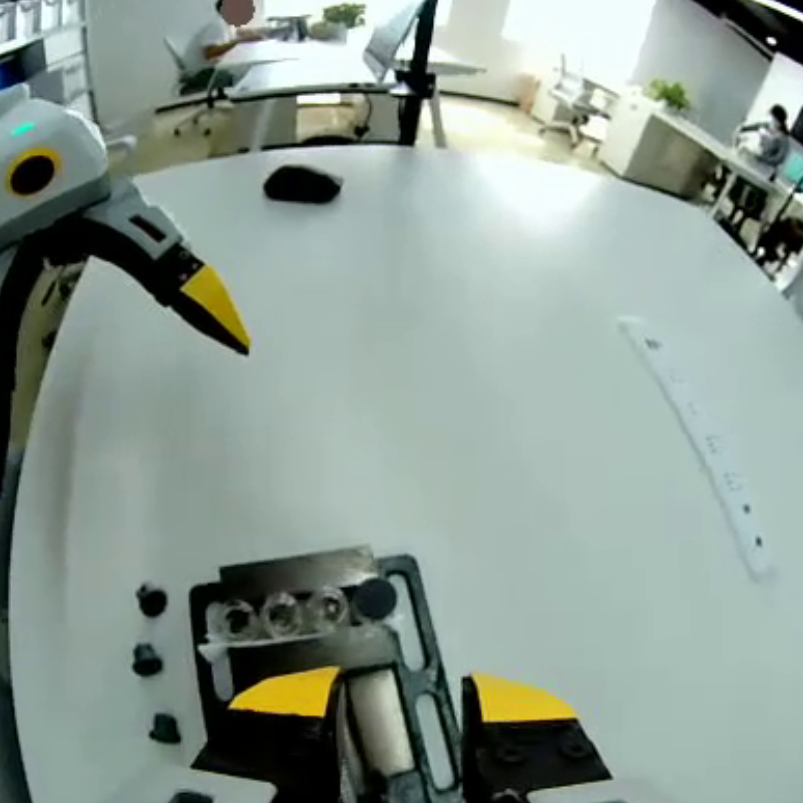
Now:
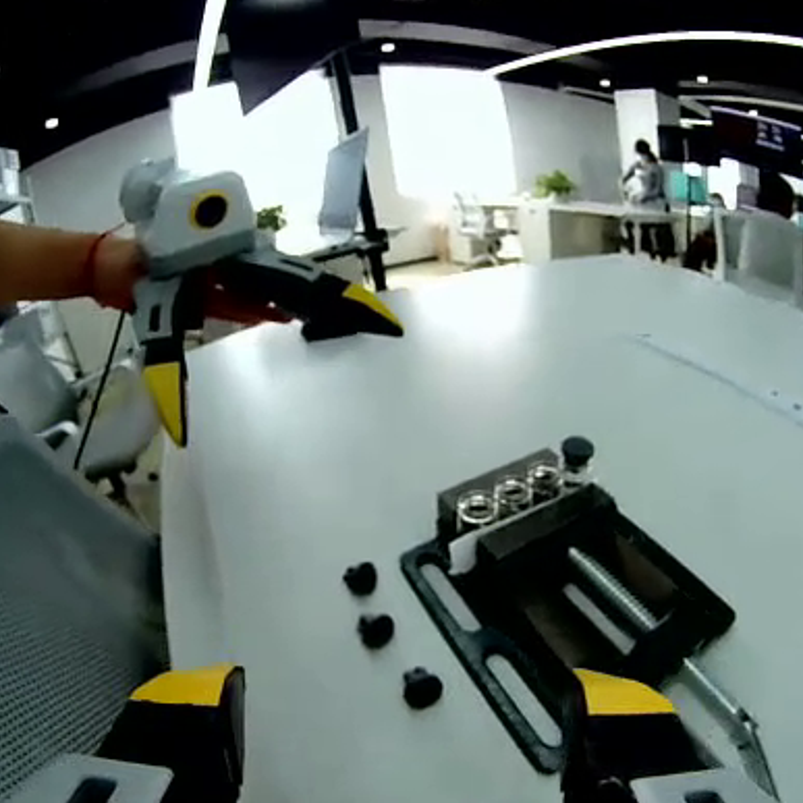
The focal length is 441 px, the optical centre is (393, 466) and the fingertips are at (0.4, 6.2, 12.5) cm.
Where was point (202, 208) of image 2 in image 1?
[21, 172]
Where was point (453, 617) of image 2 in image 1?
[213, 679]
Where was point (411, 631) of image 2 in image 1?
[177, 673]
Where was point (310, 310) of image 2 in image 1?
[155, 288]
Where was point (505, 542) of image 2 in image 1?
[258, 664]
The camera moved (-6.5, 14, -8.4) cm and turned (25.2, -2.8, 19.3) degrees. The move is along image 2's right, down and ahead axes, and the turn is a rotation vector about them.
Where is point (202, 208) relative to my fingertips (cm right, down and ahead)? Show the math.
In image 1: (21, 172)
Lens distortion: large, but it mostly cancels out here
Without the rotation = (21, 172) rotated by (-25.2, 2.8, -19.3) degrees = (59, 512)
Parallax in y = 512 - 208 = 304 px
Pixels from centre = 512 - 466 = 46 px
Depth = (focal length * move down - pixels from centre * move ahead) / parallax = (441 * 14 - 46 * (-8.4)) / 304 = (6174 - (-386.4)) / 304 = 6560.4 / 304 = 21.6 cm
Right of the camera ~ -11.6 cm
Down from the camera ~ -15.7 cm
Offset = (right, down, depth) - fingertips = (-11.6, -15.7, 21.6) - (0.4, 6.2, 12.5) = (-12.0, -21.9, 9.1) cm
Between the fingers? no
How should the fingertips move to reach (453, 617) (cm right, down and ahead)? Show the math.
In image 1: (213, 679)
Lens distortion: too large to triangulate
Depth ~ 22.1 cm
Right of the camera ~ 3.1 cm
Down from the camera ~ 8.0 cm
Offset = (right, down, depth) - fingertips = (3.1, 8.0, 22.1) - (0.4, 6.2, 12.5) = (2.7, 1.8, 9.6) cm
Between the fingers? no
